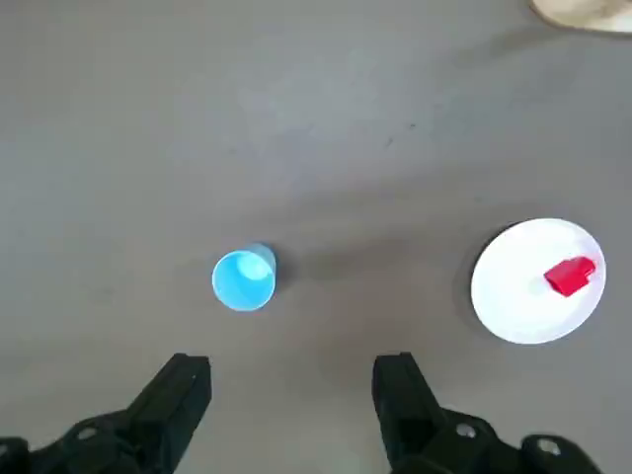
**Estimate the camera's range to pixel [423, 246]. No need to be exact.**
0.53 metres

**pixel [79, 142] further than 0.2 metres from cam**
Yes

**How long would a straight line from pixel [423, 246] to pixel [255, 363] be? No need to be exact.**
0.30 metres

